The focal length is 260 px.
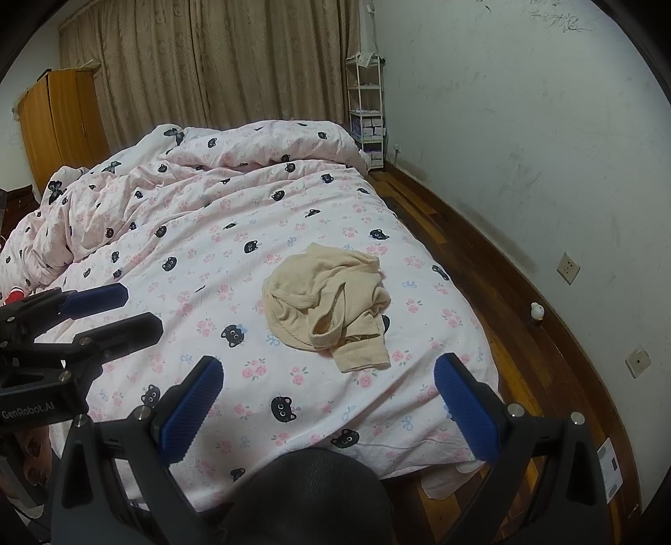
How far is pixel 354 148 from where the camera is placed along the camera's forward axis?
0.67 meters

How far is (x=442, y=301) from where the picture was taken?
0.30 metres

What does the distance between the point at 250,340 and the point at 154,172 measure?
625 mm

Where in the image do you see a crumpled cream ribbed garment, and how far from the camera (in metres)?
[330,304], 0.283 metres

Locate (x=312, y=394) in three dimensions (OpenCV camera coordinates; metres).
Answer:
(-0.018, 0.119, 0.256)

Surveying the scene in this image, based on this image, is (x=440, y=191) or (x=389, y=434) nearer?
(x=389, y=434)

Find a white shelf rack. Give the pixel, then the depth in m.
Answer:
(367,108), 1.651 m

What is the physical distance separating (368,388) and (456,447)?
14.8cm

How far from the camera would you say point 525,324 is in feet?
2.57

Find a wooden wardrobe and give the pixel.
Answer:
(59, 120)

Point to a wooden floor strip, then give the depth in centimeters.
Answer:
(482, 259), 106.3 centimeters

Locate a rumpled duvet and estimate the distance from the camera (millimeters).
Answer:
(146, 188), 575 millimeters

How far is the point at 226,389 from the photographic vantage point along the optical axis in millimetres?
261

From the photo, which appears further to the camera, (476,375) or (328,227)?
(328,227)

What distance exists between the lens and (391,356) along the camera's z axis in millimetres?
263

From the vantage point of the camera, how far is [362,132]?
1.73 m

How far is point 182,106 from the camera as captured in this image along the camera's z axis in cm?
135.8

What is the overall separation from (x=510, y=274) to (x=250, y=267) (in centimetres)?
103.6

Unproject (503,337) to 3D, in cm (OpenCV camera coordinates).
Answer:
(63.4, 19.9, 77.2)

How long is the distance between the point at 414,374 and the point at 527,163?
928mm

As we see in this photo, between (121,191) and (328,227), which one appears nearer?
(328,227)

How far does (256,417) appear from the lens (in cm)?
25.3
